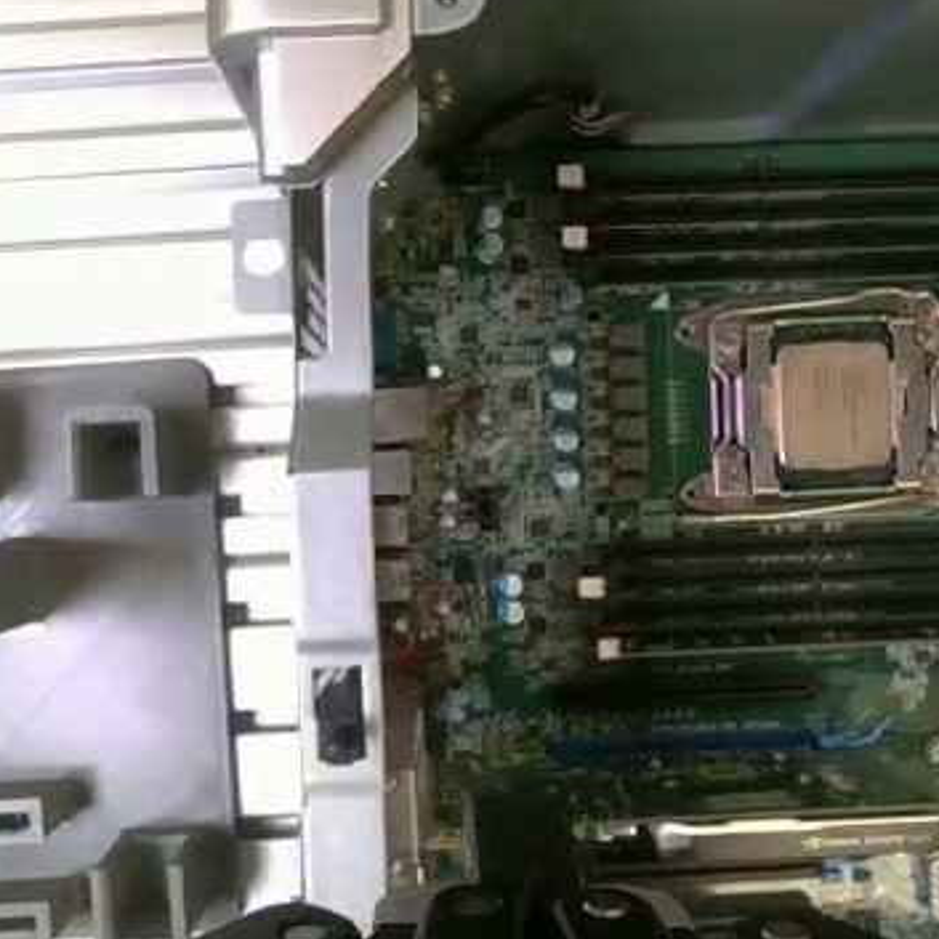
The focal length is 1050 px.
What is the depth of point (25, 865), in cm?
37.5
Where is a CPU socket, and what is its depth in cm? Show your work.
Pixel: (831, 389)
Opposite edges: (819, 299), (829, 517)
Size in pixels = sqrt((829 - 819)**2 + (517 - 299)**2) = 218 px
True size ~ 7.5 cm
Depth = focal length * true size / size in pixels = 1050 * 7.5 / 218 = 36.1 cm
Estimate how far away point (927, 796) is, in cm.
30.2
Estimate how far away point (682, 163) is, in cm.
35.8
